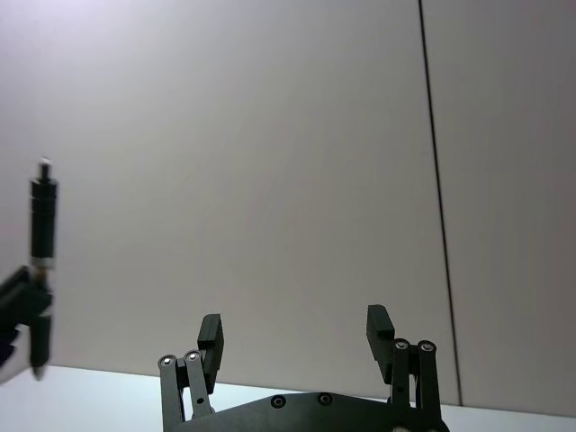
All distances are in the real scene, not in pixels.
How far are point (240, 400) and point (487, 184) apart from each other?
1.693 feet

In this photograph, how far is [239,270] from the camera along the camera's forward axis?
0.581 metres

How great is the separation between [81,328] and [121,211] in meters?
0.323

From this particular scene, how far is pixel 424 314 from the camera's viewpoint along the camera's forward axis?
494mm

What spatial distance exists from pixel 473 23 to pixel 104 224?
64.4cm

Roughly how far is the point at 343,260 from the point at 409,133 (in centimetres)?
19.6

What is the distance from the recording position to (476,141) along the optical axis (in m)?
0.414

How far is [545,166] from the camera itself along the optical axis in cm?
39.7

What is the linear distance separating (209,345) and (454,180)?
0.386 metres

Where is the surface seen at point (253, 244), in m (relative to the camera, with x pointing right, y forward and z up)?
(-0.051, 0.559, -0.044)

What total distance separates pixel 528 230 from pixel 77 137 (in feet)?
2.302

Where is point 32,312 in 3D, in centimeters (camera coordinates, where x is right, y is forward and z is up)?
(-14.3, 19.8, -5.4)

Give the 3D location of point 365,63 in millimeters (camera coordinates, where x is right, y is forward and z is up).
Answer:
(98, 432, 187)

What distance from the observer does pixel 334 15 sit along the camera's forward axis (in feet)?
1.404

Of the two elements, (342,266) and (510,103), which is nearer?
(510,103)

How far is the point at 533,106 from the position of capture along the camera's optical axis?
1.265 feet

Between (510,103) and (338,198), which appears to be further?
(338,198)

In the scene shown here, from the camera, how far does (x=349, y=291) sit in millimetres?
524

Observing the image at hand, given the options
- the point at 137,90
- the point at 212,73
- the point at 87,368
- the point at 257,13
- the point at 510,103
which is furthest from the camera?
the point at 87,368

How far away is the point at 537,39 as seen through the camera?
1.206ft

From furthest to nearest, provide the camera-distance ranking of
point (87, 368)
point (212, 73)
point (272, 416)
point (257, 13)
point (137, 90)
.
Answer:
1. point (87, 368)
2. point (137, 90)
3. point (212, 73)
4. point (257, 13)
5. point (272, 416)

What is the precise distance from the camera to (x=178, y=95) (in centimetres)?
53.0

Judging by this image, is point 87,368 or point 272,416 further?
point 87,368
